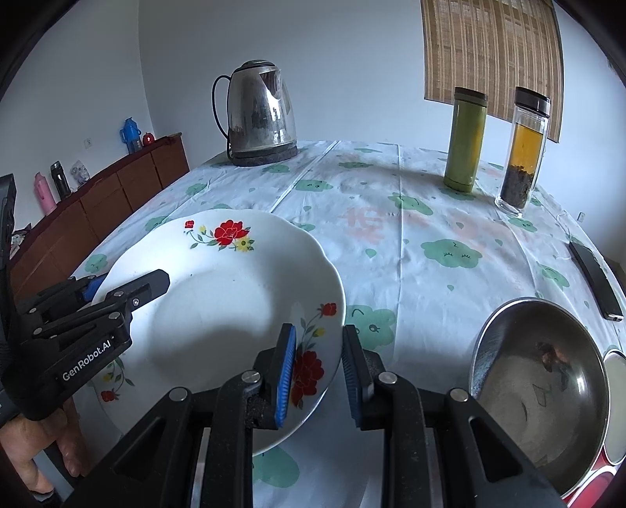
| the worktop at (391,235) depth (from camera) (millimeters) | 254 |
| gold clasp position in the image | Gold clasp not found |
